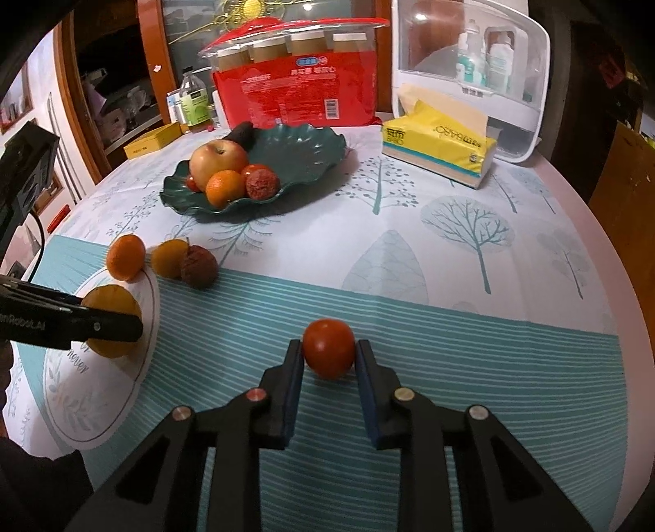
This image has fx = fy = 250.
Input: Can you estimate how wide the small red tomato @ (328, 340) actually is?
Output: 24 millimeters
Input: Which has the larger distance to the camera, the yellow tissue pack or the small orange @ (226, 185)?
Output: the yellow tissue pack
Input: i need the depth for the small red tomato @ (328, 340)
Output: 108 millimeters
